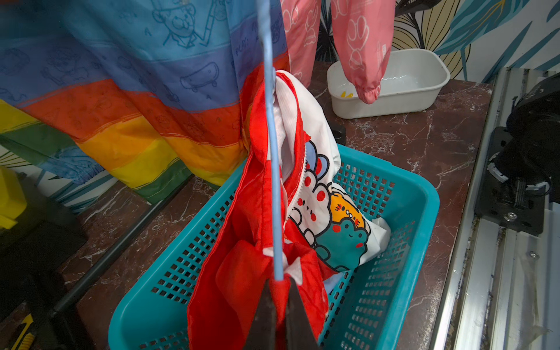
camera to the spot at pixel [190, 35] distance pls
Answer in centimeters.
Answer:
Approximately 18cm.
Looking at this photo, what's the depth of the teal basket at pixel [423, 212] (centimeters)?
Answer:
Approximately 23cm.
How far does the spot at pixel [372, 127] lie from the point of view of this shot (centimeters)?
Answer:
Approximately 46cm.
Who is nearer to the camera, the spot at pixel [239, 96] or the spot at pixel [61, 283]?
Answer:
The spot at pixel [239, 96].
Depth estimate for the spot at pixel [142, 70], please. Answer in centimeters.
Answer:
Approximately 22cm.
what's the real distance the teal basket at pixel [423, 212] to the spot at pixel [239, 96]
Answer in centimeters.
Answer:
Approximately 25cm.
distance from camera to the spot at pixel [328, 276] (centimeters)?
Answer:
Approximately 28cm.
